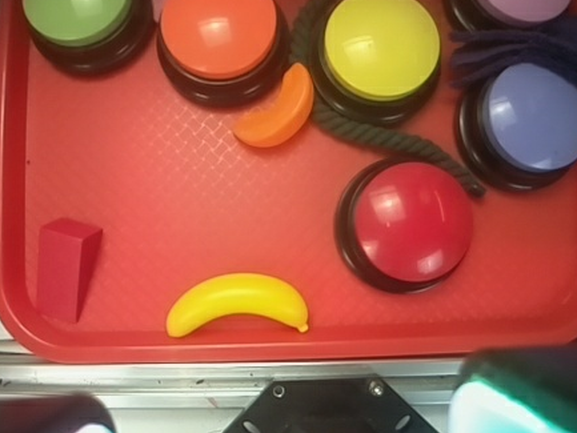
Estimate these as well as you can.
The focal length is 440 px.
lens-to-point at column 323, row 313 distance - 0.28 metres.
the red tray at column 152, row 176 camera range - 0.29 metres.
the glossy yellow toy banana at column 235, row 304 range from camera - 0.27 metres.
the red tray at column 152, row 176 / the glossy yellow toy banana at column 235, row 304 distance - 0.10 metres.
